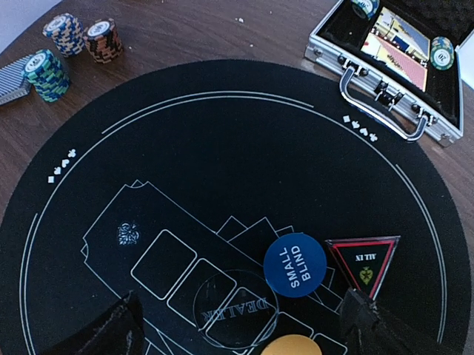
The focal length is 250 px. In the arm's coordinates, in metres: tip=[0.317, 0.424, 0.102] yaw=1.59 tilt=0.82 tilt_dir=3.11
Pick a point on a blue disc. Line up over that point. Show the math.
Blue disc: at (295, 262)
Going straight down, the gripper lands at: (239, 296)
Offset right in the image ~ 0.041 m
Offset up in the image ~ 0.023 m
Image right, in the arm's axes = (cos(yaw), sin(yaw)) = (cos(1.59), sin(1.59)) = (-0.019, 1.000)
Image up, in the arm's axes = (-sin(yaw), cos(yaw)) = (-1.000, -0.019)
Move = offset right * image right + offset up * image up = 0.041 * (-0.019, 1.000) + 0.023 * (-1.000, -0.019) = (-0.024, 0.041) m
New position = tip + move = (0.317, 0.424) + (-0.024, 0.041) = (0.293, 0.465) m
Length of the move = sqrt((-0.024)**2 + 0.041**2) = 0.048 m
Lined up to begin with (within 0.02 m)? 0.048 >= 0.02, so no
